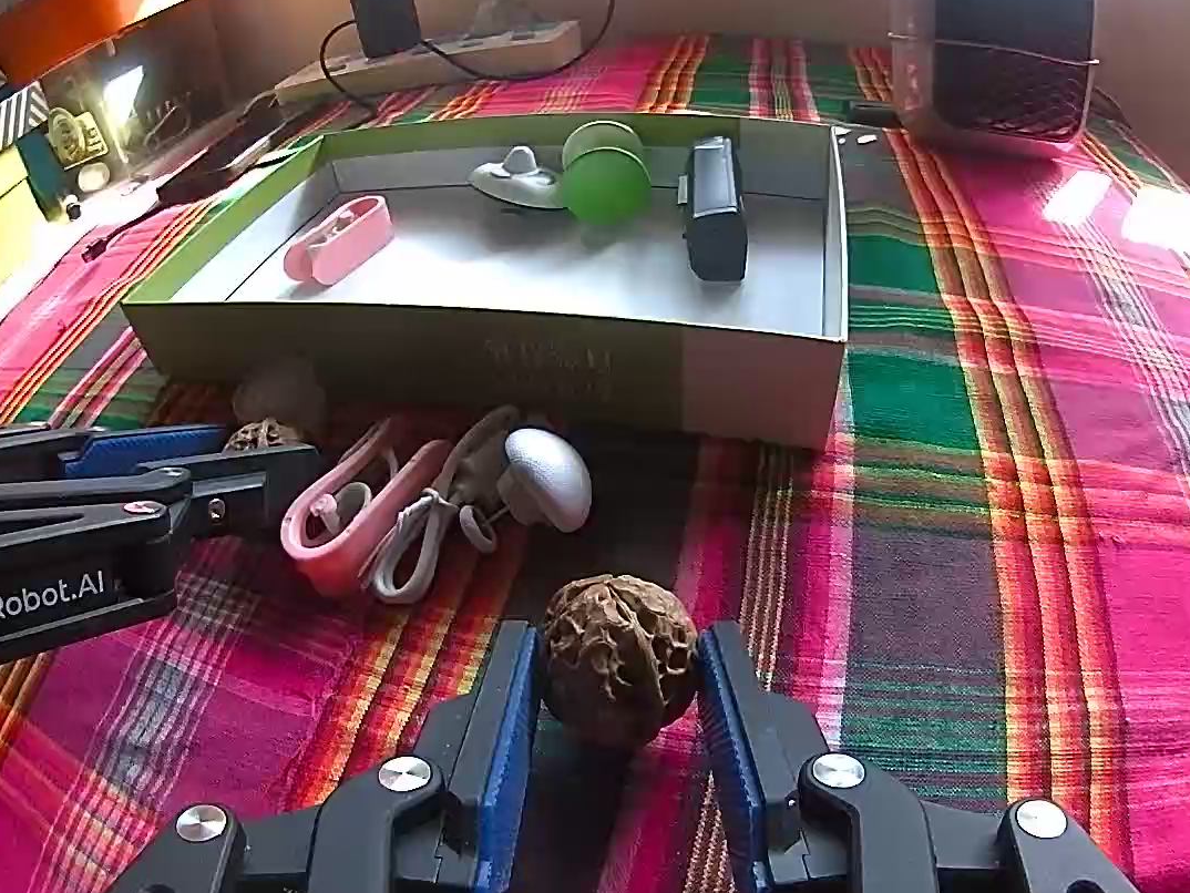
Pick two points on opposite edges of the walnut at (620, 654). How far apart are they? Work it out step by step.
Physical size ≈ 3.0 cm
Opposite edges: (620, 574), (620, 747)
Size in pixels = 747 − 574 = 173 px
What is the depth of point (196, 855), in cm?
5.5
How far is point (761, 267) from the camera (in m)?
0.226
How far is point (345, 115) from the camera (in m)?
0.433
